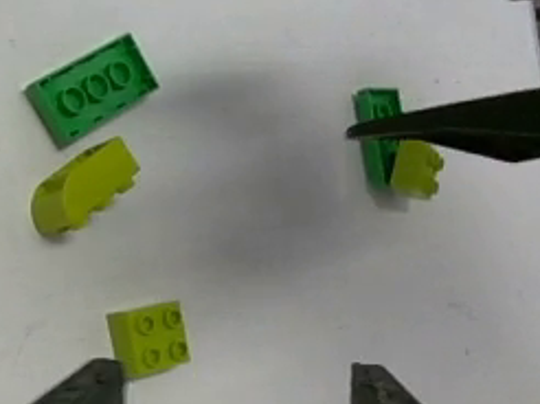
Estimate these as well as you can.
Hit the green lego at (102, 84) sideways toward the nearest side edge of the frame. Which way is that, right or left?
Left
After exchanging the two side halves of this picture, would the right half contain the green lego at (102, 84)?
Yes
Ranking the objects by how close they appear to the image's bottom edge, closest first, does the green lego at (102, 84) rank above the yellow-green lego at (102, 172)?
No
